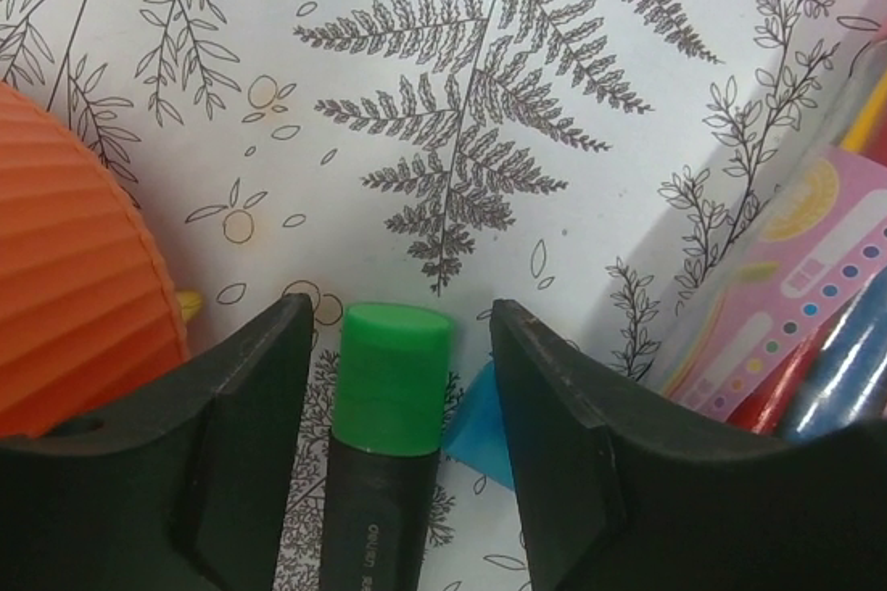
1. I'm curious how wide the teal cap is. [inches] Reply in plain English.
The teal cap measures 1.0 inches across.
